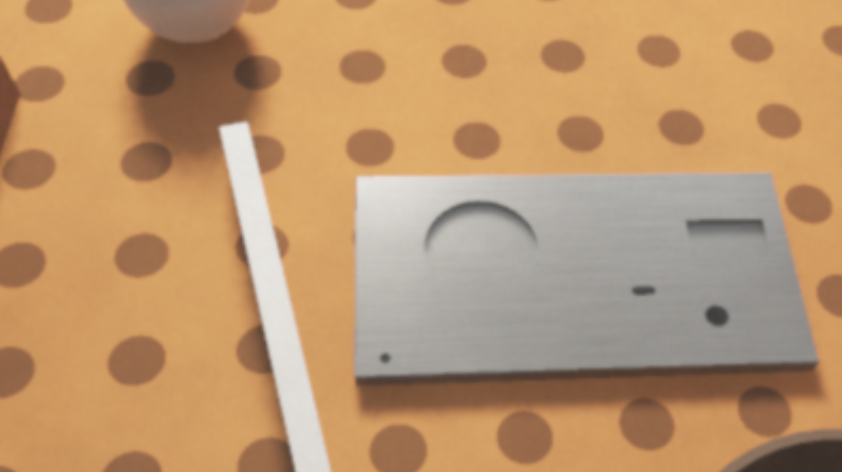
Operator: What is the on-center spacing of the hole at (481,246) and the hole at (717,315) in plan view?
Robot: ~9.7 cm
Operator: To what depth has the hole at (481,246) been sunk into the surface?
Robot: ~0.3 cm
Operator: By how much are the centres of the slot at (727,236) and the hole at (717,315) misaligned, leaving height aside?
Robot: ~3.8 cm
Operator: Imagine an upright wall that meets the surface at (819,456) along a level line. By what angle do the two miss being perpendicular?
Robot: ~87 degrees
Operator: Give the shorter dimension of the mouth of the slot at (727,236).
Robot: ~1.8 cm
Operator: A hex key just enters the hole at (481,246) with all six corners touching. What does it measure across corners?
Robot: ~4.5 cm
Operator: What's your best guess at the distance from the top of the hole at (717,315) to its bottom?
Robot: ~0.7 cm
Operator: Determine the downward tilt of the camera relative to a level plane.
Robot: ~56 degrees
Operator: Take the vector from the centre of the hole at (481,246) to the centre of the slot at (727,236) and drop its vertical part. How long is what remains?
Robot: ~10.2 cm
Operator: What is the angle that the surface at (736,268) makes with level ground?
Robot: ~0 degrees
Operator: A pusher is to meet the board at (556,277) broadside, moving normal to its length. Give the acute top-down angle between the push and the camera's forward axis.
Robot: ~1 degree
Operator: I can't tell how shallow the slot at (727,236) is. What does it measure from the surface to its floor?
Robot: ~0.4 cm
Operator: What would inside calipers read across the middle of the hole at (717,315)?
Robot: ~1.0 cm
